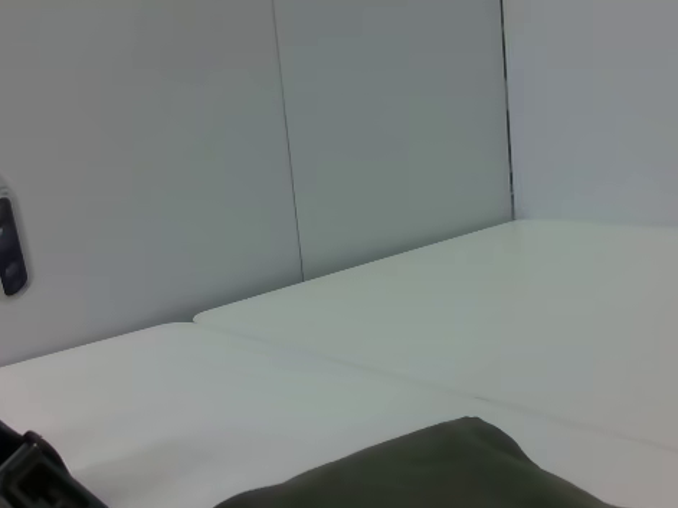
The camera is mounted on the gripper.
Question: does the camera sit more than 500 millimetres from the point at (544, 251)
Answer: yes

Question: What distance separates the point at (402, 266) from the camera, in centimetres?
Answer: 110.1 centimetres

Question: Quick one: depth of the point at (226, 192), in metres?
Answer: 1.003 metres

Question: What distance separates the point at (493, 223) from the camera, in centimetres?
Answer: 130.7 centimetres

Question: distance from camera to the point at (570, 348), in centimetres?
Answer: 72.2 centimetres

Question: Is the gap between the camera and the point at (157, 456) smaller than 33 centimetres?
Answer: no

